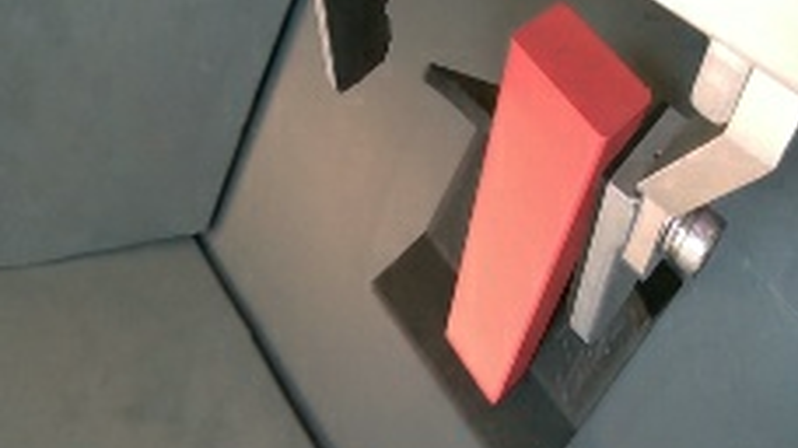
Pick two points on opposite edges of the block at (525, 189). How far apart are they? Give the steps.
Real size ≈ 14.7 cm
Opposite edges: (455, 345), (596, 36)
Apparent size = sqrt((596 - 455)^2 + (345 - 36)^2) = 340 px
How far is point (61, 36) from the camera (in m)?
0.362
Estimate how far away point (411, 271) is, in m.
0.312
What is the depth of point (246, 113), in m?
0.394
